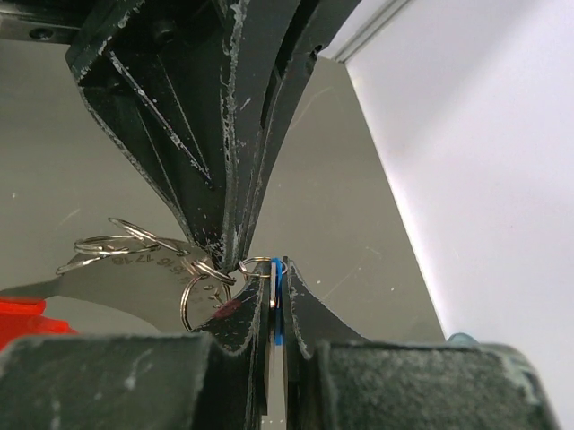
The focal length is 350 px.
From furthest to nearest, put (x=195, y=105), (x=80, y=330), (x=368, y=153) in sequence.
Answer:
(x=368, y=153) → (x=80, y=330) → (x=195, y=105)

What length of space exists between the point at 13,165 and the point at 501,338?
80.3cm

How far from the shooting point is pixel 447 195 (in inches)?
28.76

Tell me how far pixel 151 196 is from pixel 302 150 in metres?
0.310

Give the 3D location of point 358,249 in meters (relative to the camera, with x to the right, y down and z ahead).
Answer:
(0.131, 0.058, 0.646)

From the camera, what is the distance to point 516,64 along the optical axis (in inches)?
24.80

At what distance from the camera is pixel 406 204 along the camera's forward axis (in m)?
0.793

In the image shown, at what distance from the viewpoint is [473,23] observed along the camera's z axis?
0.682 m

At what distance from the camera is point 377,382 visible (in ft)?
0.102

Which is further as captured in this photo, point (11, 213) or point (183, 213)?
point (11, 213)

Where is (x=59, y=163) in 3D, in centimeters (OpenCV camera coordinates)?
(-25.2, -6.1, 38.6)

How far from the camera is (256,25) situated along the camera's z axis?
0.075 metres

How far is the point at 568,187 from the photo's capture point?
0.579 m

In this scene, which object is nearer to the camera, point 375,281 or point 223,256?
point 223,256

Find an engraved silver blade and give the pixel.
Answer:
[135,280]

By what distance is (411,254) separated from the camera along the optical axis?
74.9cm

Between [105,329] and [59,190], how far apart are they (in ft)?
0.514

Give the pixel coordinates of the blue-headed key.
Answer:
(280,309)

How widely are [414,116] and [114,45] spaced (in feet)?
2.572
